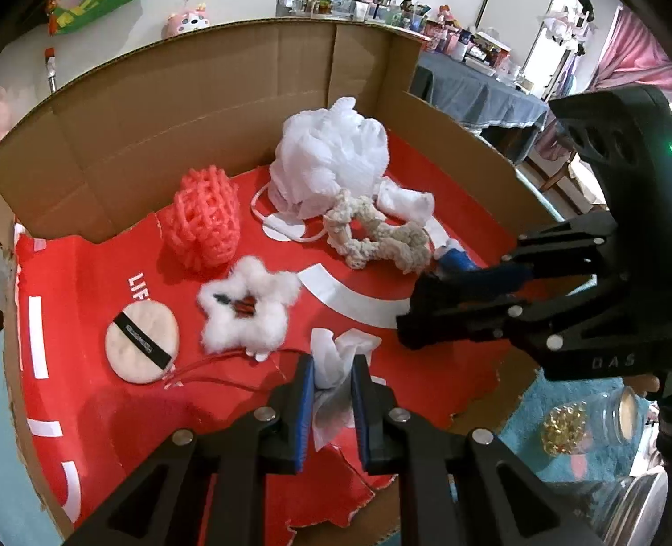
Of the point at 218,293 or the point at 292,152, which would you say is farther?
the point at 292,152

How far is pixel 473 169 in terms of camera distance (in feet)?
0.674

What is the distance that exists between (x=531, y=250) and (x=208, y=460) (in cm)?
18.2

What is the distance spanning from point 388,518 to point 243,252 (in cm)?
18.0

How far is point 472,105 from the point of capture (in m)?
0.681

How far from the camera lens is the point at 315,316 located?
0.540ft

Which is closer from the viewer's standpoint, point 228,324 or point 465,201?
point 228,324

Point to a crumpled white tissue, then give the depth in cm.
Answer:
(330, 386), 10.9 cm

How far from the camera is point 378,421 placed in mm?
74

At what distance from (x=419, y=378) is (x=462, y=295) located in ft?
0.184

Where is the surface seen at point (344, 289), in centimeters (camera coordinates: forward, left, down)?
(17.8, -0.5, 1.1)

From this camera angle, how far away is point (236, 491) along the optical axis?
45 millimetres

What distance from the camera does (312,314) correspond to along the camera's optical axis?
16.5 centimetres

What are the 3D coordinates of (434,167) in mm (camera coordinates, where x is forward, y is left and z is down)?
(238, -95, -103)

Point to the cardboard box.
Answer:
(109, 132)

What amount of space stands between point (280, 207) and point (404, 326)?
0.410 ft

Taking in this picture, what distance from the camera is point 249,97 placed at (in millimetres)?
173

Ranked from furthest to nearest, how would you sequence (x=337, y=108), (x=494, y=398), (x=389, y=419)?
(x=337, y=108) > (x=494, y=398) > (x=389, y=419)

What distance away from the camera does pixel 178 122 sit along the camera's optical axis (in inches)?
5.98
